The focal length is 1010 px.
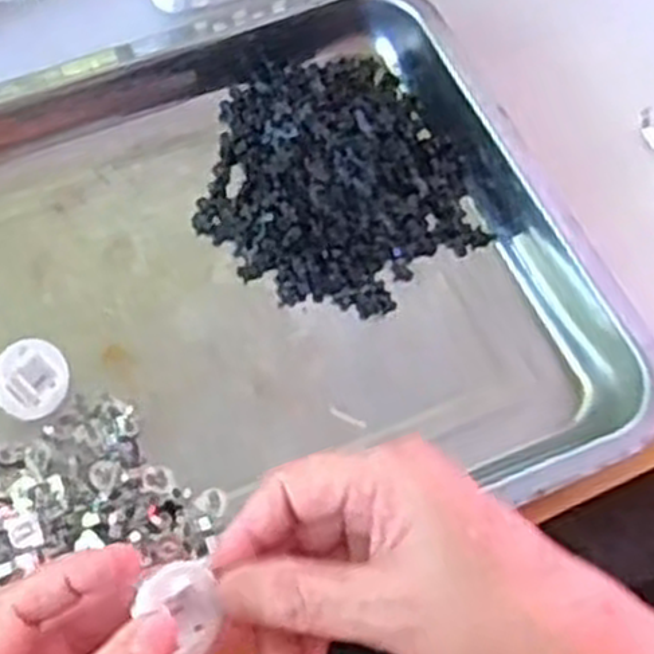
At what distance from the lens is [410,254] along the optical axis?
1.691ft

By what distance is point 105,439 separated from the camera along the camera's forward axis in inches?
18.04

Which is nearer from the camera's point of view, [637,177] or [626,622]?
[626,622]

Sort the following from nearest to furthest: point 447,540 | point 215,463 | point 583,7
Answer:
point 447,540 → point 215,463 → point 583,7

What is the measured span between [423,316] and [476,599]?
0.187 meters

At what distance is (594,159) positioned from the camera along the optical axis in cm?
56.2

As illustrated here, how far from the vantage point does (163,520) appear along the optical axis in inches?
17.65

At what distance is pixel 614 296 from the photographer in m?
0.487

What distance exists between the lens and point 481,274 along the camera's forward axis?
523 mm

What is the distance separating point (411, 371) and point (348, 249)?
65mm

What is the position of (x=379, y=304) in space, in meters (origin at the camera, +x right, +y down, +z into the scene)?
(0.024, -0.012, 0.504)

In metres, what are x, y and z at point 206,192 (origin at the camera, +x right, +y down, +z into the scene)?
(-0.062, -0.068, 0.513)

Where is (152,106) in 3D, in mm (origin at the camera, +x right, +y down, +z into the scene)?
(-96, -121, 544)

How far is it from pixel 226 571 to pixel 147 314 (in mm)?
160

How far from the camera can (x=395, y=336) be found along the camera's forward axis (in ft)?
1.649

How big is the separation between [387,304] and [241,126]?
119mm

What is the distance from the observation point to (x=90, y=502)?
44.1 cm

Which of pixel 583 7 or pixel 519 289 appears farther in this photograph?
pixel 583 7

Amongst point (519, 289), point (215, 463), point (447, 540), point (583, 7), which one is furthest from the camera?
point (583, 7)

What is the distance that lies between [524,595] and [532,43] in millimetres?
339

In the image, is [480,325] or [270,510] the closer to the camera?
[270,510]

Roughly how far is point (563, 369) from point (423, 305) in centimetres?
7.2

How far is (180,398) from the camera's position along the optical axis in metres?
0.472
